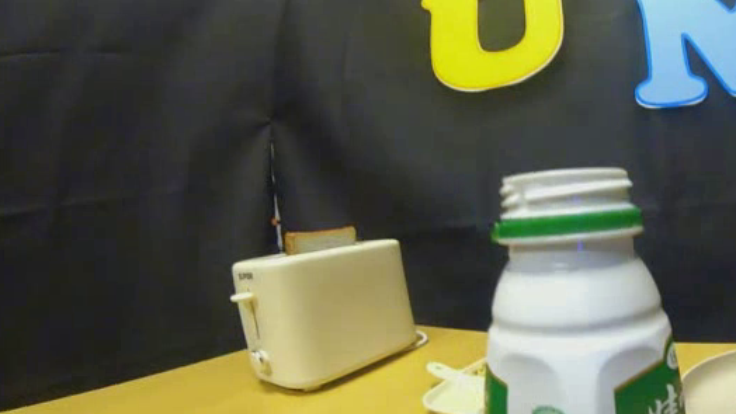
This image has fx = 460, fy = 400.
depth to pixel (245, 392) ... 51.4 cm
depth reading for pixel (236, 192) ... 115.9 cm
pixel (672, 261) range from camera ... 52.8 cm
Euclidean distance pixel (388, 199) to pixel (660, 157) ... 53.3 cm
